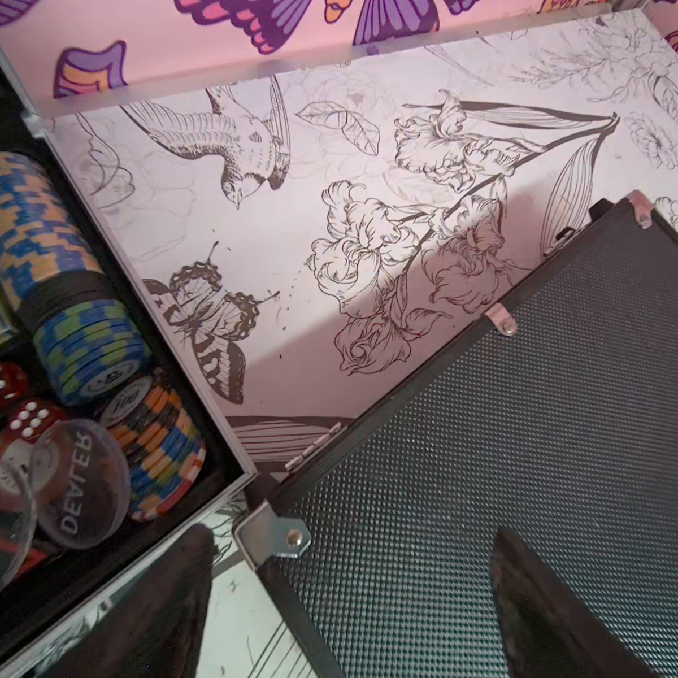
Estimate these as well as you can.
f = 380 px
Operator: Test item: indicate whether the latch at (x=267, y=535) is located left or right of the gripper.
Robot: left
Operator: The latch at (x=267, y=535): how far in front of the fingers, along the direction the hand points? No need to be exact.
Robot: 29 millimeters
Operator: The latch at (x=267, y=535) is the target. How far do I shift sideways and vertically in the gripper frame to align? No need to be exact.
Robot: 31 millimeters to the left, 36 millimeters down
